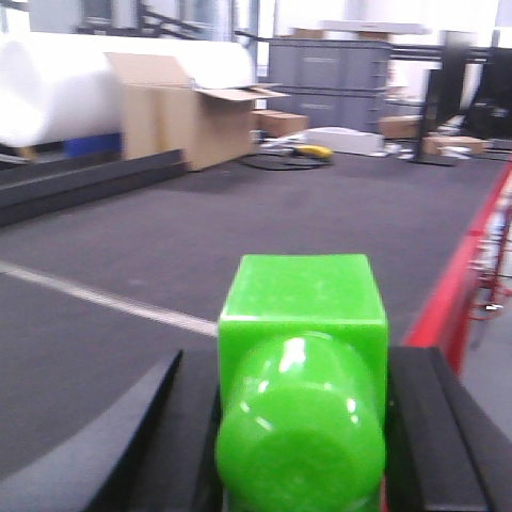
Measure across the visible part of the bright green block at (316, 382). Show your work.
True size: about 3.0 cm
Opposite edges: (221, 381), (385, 384)
Apparent size = sqrt((385 - 221)^2 + (384 - 381)^2) = 164 px
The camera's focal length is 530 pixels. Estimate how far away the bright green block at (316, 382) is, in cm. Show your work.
Depth = focal length * true size / apparent size = 530 * 3.0 / 164 = 9.7 cm
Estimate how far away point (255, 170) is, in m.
1.783
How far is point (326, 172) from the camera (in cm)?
181.8
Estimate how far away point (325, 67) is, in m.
2.601
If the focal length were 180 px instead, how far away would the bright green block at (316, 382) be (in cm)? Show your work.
Depth = focal length * true size / apparent size = 180 * 3.0 / 164 = 3.3 cm
